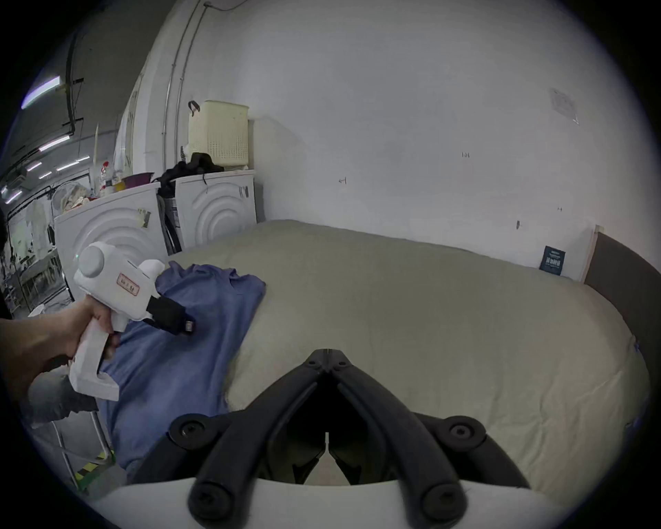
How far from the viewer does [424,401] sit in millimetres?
206

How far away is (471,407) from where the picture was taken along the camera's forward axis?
18.1cm

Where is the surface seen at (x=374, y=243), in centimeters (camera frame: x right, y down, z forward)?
(19.0, -9.3, 84.2)

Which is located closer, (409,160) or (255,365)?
(255,365)

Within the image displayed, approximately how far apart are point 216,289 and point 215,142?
1010mm

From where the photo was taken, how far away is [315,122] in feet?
3.145

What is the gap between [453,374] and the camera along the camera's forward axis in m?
0.239

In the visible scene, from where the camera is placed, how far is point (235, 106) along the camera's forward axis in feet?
2.995

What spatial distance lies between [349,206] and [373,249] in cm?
41.7

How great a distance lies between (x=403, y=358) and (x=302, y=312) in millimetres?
214

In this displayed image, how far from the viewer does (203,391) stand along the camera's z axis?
0.209m

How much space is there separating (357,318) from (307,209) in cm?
96.3

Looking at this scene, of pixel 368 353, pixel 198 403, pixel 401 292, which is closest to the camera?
pixel 198 403

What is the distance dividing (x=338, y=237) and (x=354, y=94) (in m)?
0.811

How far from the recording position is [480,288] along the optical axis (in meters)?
0.482

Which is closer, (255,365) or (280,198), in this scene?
(255,365)

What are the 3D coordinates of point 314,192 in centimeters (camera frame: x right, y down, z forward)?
(-10.1, -44.0, 113.9)

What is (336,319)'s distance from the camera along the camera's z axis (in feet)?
1.237

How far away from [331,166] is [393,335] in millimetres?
985

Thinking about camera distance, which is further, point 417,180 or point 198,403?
point 417,180

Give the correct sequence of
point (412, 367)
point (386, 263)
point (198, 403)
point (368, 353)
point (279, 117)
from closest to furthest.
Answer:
point (198, 403) < point (412, 367) < point (368, 353) < point (386, 263) < point (279, 117)

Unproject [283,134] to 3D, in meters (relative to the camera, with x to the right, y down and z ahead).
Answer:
(-0.309, -0.851, 1.076)

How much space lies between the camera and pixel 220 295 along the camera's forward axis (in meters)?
0.427
